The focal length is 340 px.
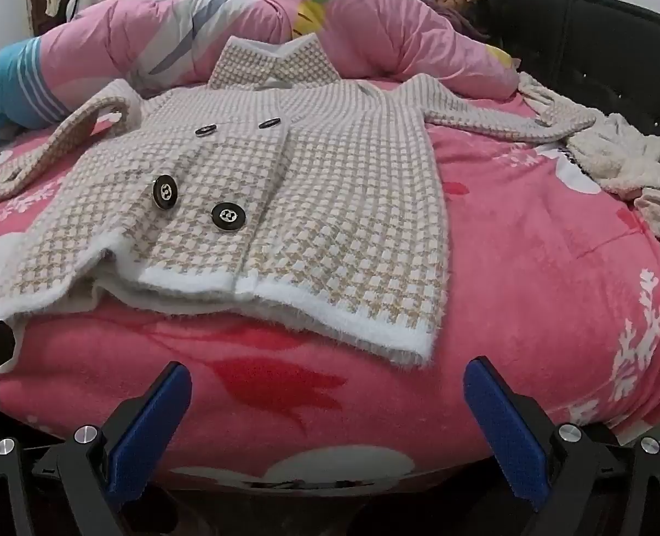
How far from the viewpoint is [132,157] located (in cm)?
33.6

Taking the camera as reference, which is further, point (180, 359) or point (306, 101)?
point (306, 101)

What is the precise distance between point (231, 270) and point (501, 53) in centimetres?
91.0

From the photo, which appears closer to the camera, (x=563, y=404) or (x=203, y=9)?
(x=563, y=404)

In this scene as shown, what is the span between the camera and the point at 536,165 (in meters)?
0.42

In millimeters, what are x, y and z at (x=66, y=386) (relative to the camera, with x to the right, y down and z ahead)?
(-197, 88, 184)

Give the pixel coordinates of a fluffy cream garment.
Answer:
[641,166]

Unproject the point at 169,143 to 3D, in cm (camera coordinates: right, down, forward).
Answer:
(-19.3, -15.1, 35.7)

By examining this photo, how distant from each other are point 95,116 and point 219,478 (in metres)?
0.54

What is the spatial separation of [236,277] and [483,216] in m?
0.24

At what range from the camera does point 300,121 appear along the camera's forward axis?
43.5 centimetres

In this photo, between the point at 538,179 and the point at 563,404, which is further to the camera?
the point at 538,179

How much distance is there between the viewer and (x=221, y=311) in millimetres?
209

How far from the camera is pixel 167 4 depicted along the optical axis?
538 mm

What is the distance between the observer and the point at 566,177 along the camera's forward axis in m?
0.40

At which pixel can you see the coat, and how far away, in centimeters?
(296,194), 30.1 centimeters

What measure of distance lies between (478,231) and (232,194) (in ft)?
0.73

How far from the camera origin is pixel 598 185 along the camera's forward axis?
1.259 ft

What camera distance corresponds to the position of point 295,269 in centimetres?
22.1
